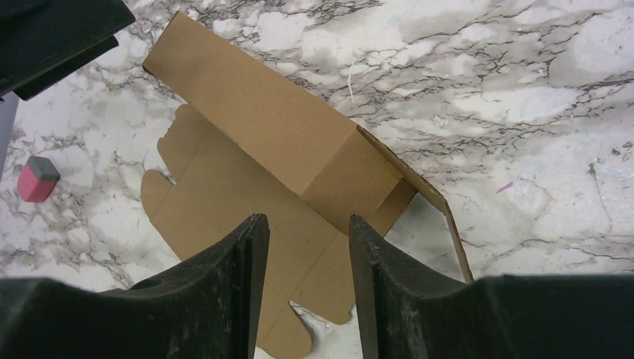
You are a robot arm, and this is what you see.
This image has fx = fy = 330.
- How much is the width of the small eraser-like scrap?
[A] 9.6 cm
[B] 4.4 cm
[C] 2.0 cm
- [B] 4.4 cm
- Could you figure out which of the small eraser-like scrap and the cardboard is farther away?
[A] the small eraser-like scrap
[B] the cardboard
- [A] the small eraser-like scrap
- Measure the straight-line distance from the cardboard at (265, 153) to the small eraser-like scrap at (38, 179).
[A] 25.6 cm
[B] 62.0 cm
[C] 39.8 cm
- [C] 39.8 cm
